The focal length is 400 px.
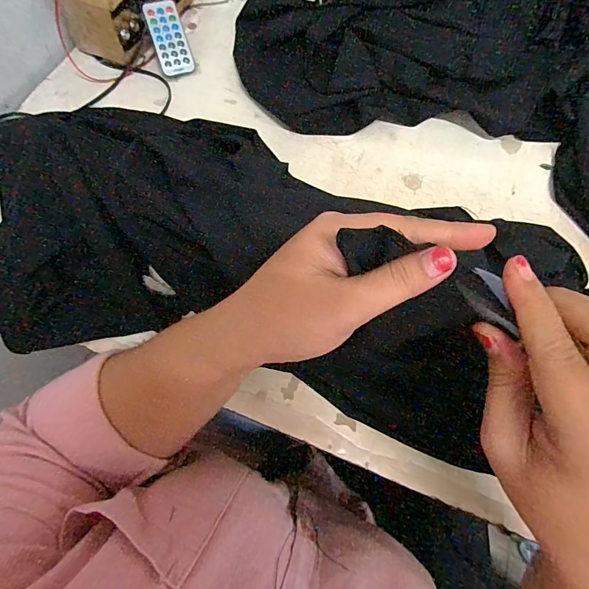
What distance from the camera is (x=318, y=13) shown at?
44.1 cm

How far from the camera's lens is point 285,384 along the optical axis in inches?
14.09

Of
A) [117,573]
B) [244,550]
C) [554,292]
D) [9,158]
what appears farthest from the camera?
[9,158]

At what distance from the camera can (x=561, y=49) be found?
1.395 ft

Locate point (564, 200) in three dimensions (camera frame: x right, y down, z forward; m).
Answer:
(0.286, -0.102, 0.415)

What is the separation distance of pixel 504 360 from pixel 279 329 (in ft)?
0.346

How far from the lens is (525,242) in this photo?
33.6 centimetres

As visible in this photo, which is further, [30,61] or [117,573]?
[30,61]

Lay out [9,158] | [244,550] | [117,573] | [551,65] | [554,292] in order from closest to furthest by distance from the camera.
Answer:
[554,292] → [117,573] → [244,550] → [9,158] → [551,65]

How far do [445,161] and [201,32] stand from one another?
1.139ft

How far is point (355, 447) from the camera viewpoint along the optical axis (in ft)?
1.137

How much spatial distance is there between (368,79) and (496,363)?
0.371 metres

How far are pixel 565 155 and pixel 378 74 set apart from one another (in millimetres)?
222

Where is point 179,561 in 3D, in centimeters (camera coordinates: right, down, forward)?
(-5.7, 13.0, 21.6)

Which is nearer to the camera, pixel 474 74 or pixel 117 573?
pixel 117 573

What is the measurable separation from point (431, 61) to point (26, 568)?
0.539 m

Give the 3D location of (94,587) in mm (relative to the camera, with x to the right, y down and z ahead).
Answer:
(-90, 129, 196)

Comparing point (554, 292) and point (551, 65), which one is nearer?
point (554, 292)

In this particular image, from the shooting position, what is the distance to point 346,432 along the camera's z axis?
35.1 cm

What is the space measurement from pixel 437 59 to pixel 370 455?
0.425 meters

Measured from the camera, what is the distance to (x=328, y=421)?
1.149 feet

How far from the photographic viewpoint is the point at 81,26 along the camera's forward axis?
417 millimetres

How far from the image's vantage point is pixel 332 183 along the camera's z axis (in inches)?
16.36
